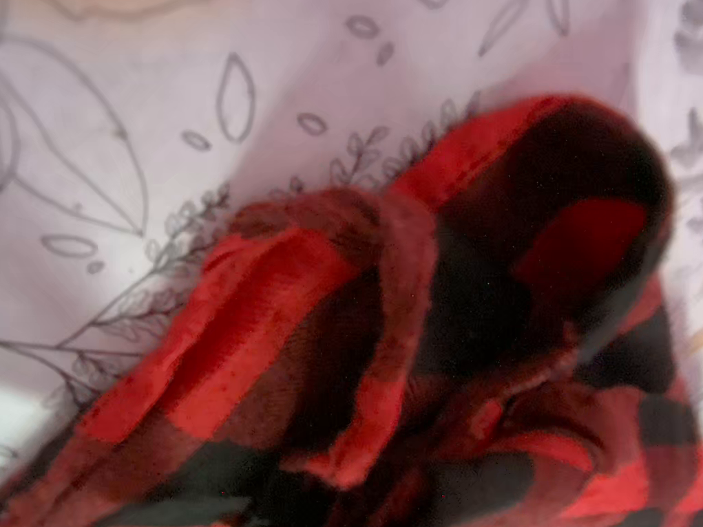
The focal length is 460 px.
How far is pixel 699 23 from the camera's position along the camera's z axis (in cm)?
8.9

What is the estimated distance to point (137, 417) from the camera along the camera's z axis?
73 mm

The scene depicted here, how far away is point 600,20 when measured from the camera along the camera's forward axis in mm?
79

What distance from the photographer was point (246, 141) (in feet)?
0.205

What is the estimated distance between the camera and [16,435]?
73 mm

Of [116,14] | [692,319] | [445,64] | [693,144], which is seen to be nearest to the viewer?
[116,14]

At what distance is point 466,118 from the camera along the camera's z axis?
78mm

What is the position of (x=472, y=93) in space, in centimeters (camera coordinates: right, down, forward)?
(1.8, -2.4, 7.5)

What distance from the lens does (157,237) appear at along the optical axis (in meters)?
0.064

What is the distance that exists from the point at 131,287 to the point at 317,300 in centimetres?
2.9

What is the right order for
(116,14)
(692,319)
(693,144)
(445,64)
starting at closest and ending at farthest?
(116,14)
(445,64)
(693,144)
(692,319)

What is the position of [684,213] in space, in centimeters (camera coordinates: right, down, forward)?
(8.3, -1.1, 12.8)

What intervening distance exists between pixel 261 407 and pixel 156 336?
0.022 m

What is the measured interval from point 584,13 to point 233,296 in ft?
0.219

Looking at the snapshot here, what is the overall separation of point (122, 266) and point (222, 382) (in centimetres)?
2.3

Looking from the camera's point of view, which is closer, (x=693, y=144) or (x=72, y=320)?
(x=72, y=320)

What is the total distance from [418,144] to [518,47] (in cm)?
1.9

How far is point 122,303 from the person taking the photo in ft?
0.223

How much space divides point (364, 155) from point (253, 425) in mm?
47

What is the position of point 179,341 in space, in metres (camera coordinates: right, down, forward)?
(-0.027, 0.012, 0.069)

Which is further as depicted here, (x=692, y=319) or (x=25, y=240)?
(x=692, y=319)

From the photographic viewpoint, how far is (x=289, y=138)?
65 mm
